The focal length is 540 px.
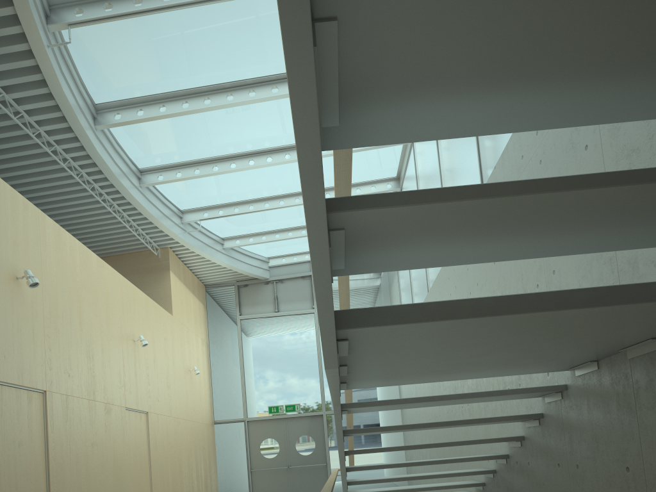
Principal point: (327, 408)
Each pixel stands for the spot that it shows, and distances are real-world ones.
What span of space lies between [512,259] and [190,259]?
11.2 metres

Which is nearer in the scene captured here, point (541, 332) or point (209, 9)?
point (541, 332)

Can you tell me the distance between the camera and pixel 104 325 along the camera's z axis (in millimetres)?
7596

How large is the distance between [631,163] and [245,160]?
7.43 meters

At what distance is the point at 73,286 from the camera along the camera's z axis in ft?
22.3

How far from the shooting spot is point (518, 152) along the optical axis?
4.14 m

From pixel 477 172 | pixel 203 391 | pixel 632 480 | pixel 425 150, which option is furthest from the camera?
pixel 203 391

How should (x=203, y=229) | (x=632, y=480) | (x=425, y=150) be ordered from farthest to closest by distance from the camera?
(x=203, y=229) > (x=425, y=150) > (x=632, y=480)

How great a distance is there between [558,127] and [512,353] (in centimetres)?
143

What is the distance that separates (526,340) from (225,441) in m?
11.9

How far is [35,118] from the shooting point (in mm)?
6458

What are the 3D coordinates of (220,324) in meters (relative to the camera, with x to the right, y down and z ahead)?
(-2.75, -2.16, 13.93)

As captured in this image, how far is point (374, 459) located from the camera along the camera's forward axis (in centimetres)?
1353

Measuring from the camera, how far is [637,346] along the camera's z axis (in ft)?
8.84

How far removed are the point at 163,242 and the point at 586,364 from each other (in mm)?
9403

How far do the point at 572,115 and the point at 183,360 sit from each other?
10756mm

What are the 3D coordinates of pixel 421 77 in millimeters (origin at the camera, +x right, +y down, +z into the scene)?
(190, -670, 1099)

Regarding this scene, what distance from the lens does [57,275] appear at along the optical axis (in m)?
6.40

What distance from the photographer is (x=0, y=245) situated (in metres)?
5.33

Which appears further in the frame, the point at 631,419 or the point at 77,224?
the point at 77,224

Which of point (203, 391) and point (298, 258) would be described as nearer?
point (203, 391)

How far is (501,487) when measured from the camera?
5369 mm

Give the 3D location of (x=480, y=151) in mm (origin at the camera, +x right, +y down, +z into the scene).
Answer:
(1462, -2464, 5209)
